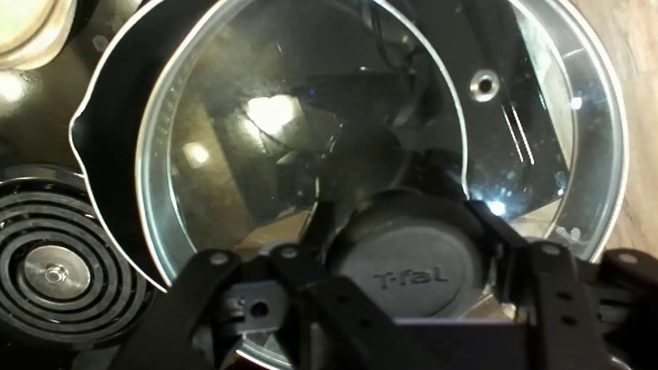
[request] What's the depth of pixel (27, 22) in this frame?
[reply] 28.2 cm
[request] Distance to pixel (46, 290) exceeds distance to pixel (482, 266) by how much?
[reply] 22.2 cm
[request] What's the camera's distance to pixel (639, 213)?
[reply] 142.8 cm
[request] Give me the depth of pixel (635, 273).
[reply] 11.7 cm
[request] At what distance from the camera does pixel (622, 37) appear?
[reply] 121.6 cm
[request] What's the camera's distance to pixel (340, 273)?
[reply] 14.3 cm
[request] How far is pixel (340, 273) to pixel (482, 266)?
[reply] 4.8 cm
